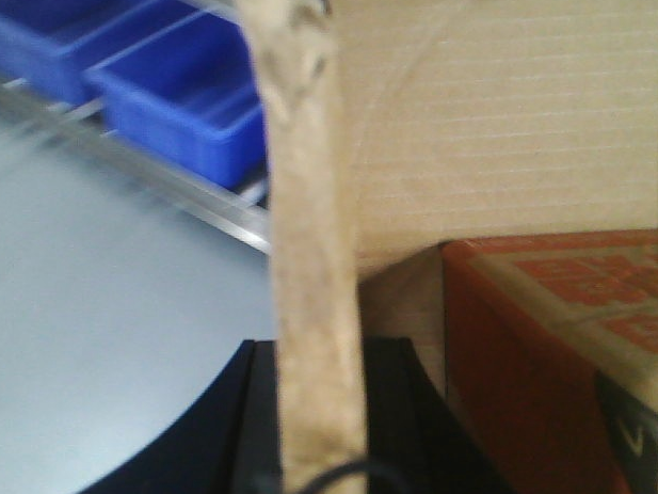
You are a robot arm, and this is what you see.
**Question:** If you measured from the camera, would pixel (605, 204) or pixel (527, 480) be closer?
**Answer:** pixel (527, 480)

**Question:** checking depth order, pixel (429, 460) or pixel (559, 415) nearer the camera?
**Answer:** pixel (429, 460)

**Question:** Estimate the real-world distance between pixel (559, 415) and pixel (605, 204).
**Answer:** 0.153 m

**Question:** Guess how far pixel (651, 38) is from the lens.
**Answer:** 0.232 m

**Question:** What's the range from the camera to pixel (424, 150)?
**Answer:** 0.237 m

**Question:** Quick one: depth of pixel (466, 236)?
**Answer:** 0.236 m

